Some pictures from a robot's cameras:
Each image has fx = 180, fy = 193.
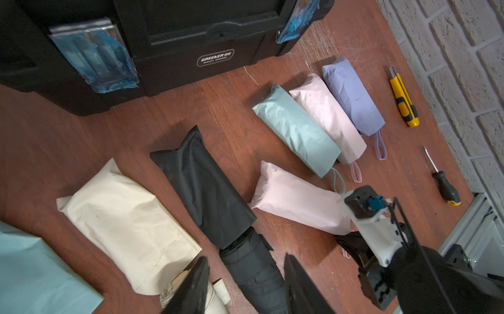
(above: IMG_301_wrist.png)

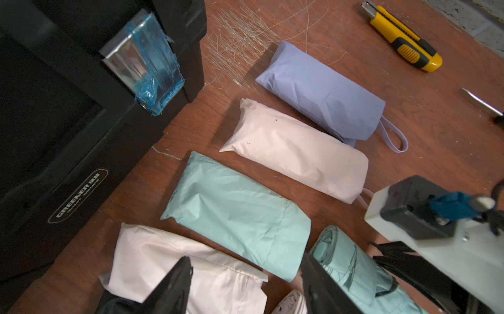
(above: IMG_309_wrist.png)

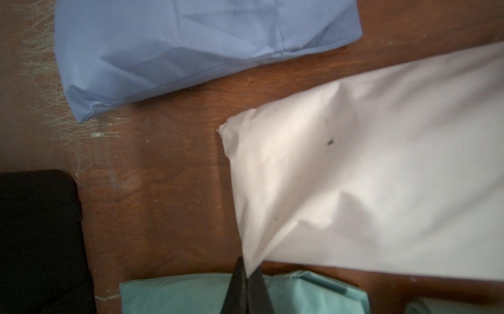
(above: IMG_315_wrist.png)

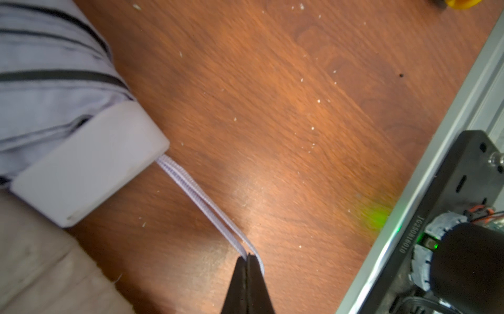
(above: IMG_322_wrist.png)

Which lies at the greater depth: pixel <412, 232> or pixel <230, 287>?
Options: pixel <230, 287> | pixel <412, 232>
pixel <412, 232>
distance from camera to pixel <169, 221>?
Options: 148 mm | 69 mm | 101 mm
101 mm
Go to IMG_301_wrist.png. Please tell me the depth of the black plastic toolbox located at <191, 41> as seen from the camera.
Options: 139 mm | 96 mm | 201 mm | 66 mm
201 mm
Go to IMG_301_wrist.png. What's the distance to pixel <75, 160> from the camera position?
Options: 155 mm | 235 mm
235 mm
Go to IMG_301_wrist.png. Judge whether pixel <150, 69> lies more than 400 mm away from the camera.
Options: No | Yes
No
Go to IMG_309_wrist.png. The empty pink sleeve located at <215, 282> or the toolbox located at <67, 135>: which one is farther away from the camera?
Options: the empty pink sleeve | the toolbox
the empty pink sleeve
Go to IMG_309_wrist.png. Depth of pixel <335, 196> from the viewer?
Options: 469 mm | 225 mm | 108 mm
225 mm
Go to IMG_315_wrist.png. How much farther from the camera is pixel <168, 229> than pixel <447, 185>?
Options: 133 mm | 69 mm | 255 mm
69 mm
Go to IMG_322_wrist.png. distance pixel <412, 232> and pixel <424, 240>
8 mm
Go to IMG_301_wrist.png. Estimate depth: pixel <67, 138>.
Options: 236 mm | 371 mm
236 mm
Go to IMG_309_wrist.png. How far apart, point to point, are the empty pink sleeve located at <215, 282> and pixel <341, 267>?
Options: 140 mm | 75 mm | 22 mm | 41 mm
140 mm
